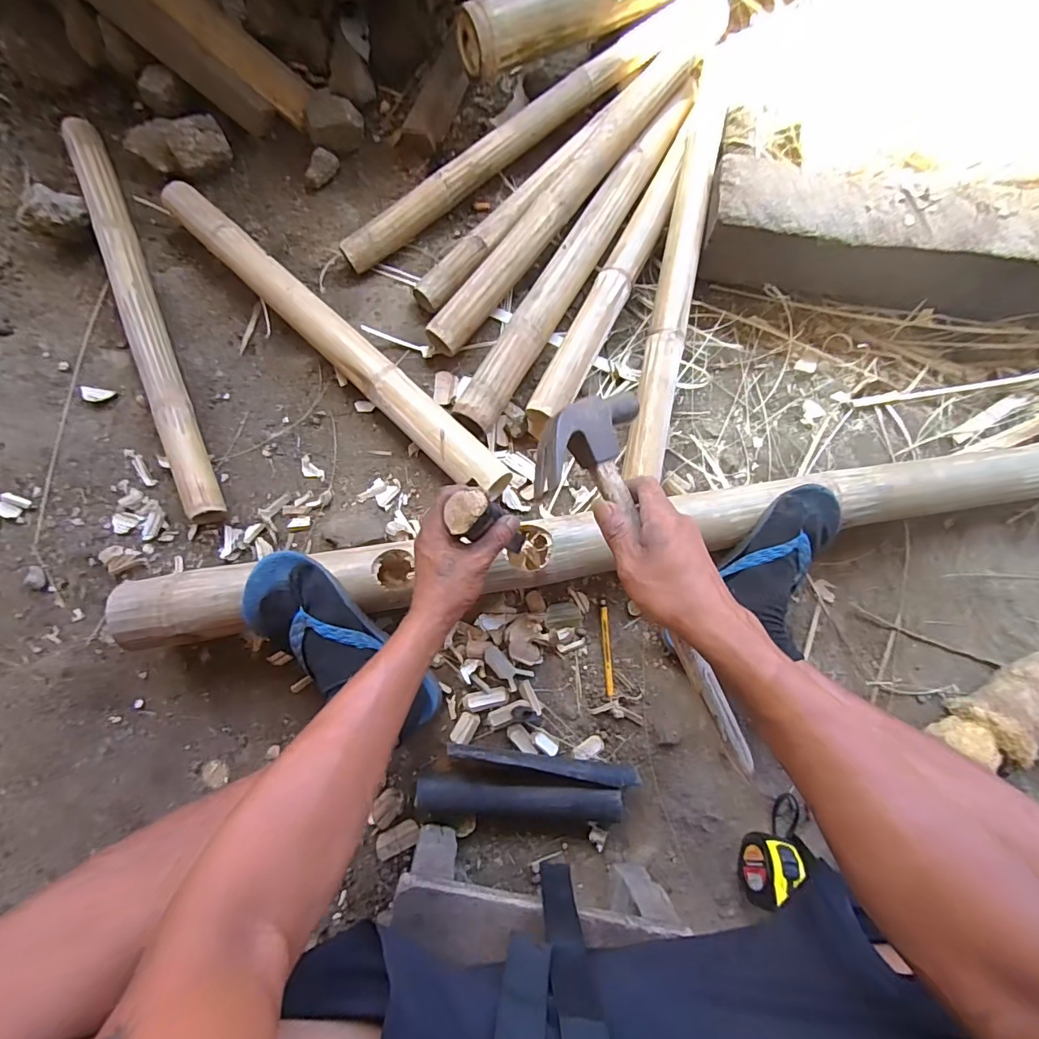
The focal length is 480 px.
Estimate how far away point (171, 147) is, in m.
0.704
